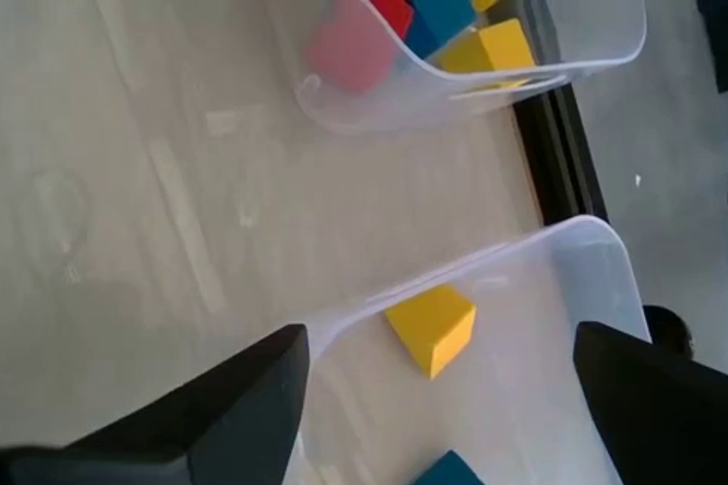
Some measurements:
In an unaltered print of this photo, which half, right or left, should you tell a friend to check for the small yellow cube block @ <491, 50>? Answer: Right
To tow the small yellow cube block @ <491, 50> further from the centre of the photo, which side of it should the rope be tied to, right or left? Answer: Right
